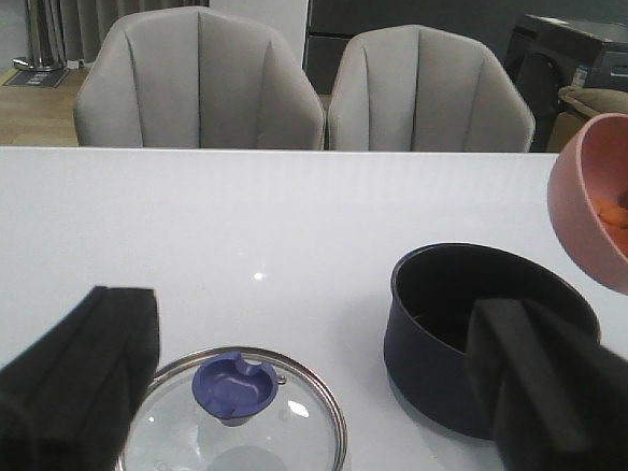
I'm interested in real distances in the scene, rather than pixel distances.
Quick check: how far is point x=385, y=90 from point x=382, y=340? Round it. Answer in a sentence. In the real scene, point x=385, y=90 and point x=382, y=340 are separated by 77 centimetres, point to point.
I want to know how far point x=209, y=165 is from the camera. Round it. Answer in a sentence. Point x=209, y=165 lies at roughly 82 centimetres from the camera.
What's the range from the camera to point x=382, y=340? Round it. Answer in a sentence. Seen from the camera, point x=382, y=340 lies at a depth of 52 centimetres.
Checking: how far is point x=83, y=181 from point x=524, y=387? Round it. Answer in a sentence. The actual distance between point x=83, y=181 and point x=524, y=387 is close to 75 centimetres.
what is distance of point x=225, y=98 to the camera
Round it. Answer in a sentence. Point x=225, y=98 lies at roughly 108 centimetres from the camera.
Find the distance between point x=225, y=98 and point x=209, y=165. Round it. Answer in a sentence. As the crow flies, point x=225, y=98 to point x=209, y=165 is 31 centimetres.
